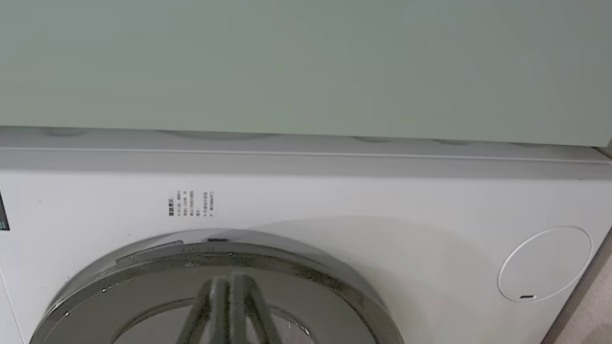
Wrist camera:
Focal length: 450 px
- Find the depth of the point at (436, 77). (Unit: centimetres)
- 44.2 centimetres
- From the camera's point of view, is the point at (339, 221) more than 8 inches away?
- yes
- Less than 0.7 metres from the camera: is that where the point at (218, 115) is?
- yes
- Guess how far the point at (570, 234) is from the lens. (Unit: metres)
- 0.564 metres
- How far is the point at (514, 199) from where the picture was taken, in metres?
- 0.521 metres
